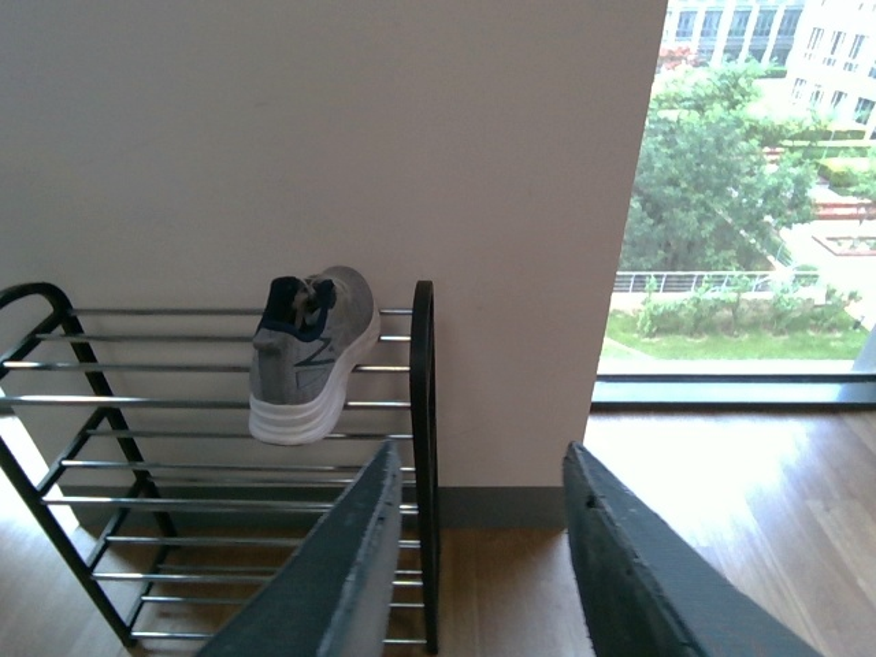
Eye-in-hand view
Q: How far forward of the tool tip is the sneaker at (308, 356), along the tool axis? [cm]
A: About 32.1 cm
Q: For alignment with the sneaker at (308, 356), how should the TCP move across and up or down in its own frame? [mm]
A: Left: 121 mm, down: 181 mm
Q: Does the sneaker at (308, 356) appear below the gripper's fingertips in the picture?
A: No
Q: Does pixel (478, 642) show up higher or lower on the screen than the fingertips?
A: Lower
